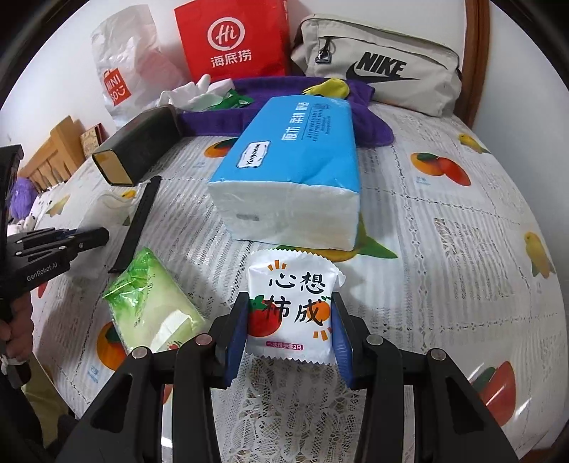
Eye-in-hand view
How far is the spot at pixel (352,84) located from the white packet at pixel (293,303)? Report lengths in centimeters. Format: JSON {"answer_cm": 37.7}
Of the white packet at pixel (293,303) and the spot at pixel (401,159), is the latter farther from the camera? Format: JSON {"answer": true}
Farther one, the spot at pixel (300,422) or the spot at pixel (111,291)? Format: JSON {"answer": "spot at pixel (111,291)"}
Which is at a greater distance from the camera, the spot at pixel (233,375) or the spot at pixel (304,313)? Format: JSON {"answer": "spot at pixel (304,313)"}
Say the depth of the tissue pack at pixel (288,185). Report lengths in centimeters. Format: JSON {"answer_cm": 11.0}
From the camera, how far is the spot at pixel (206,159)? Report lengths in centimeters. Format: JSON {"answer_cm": 23.4}
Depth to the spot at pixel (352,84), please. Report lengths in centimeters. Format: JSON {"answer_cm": 30.1}
